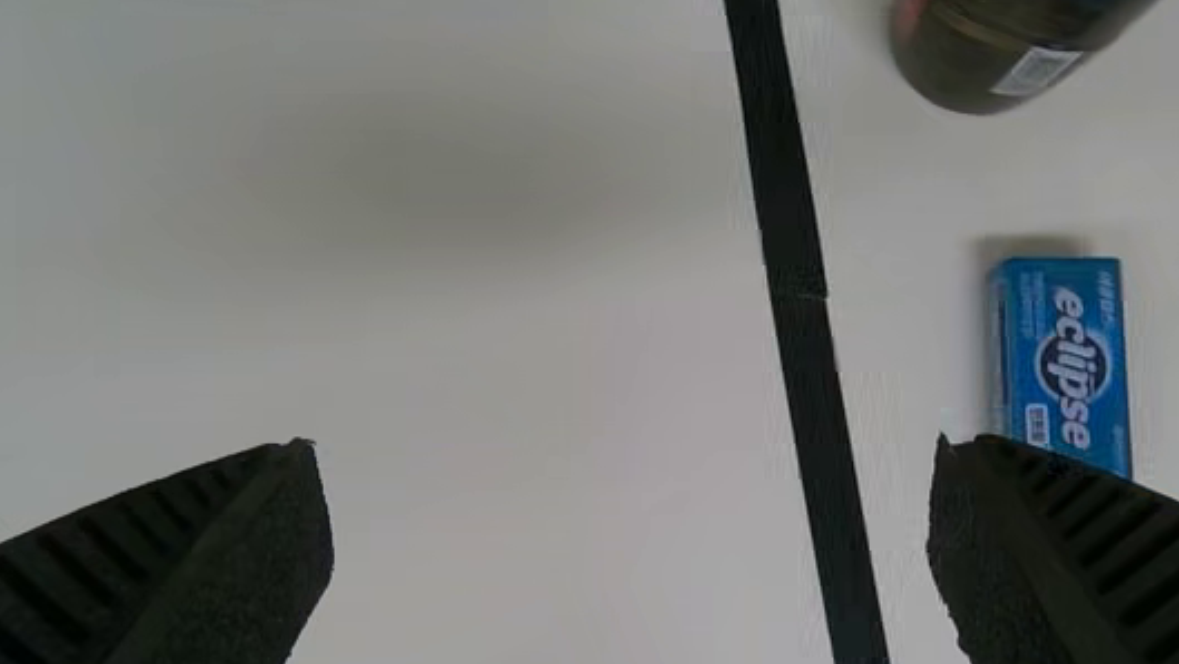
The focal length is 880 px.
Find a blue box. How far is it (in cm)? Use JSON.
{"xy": [1059, 335], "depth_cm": 27.7}
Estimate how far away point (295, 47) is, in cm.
30.3
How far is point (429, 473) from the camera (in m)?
0.290
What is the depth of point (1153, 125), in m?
0.307
